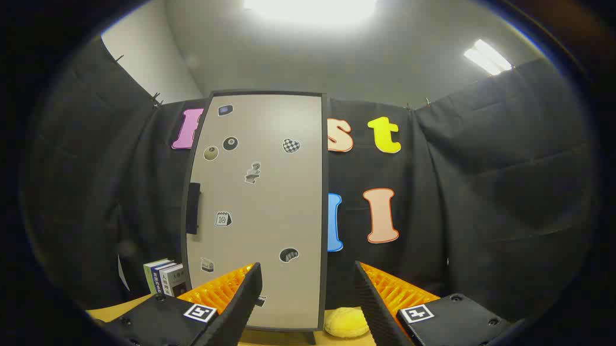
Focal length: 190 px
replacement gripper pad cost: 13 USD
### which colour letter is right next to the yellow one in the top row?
the orange/peach s

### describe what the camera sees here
A fisheye view past two orange-padded gripper fingers shows a pale, dark-edged panel dotted with stickers, with colourful letters on black cloth behind it.

### The spot at x=468, y=172 and the dark handle at x=193, y=208: which is further from the camera?
spot at x=468, y=172

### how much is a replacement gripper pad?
13 USD

### What's the camera depth reading for the point at x=258, y=205 in inches? Just the number.
17.8

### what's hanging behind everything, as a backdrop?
Black fabric curtains hang around the back and sides.

